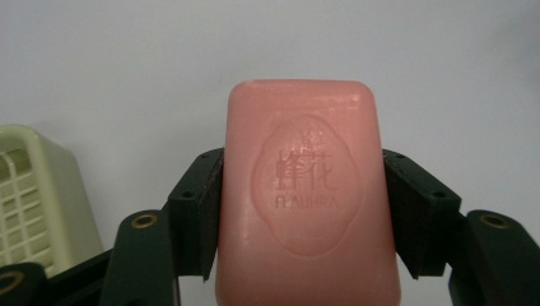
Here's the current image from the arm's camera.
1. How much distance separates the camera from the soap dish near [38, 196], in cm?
roughly 13.9 centimeters
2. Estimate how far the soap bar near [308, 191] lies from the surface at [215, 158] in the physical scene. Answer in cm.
roughly 3.2 centimeters
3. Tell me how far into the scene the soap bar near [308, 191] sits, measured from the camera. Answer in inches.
roughly 3.1 inches
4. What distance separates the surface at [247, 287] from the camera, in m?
roughly 0.072 meters
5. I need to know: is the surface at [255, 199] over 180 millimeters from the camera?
no
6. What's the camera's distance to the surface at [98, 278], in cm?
roughly 6.3 centimeters
